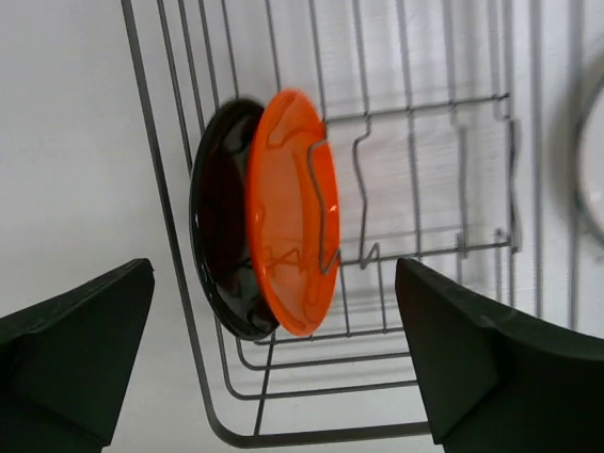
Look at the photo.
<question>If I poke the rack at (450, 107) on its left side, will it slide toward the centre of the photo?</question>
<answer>no</answer>
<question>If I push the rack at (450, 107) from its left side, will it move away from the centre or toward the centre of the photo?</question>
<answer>away from the centre</answer>
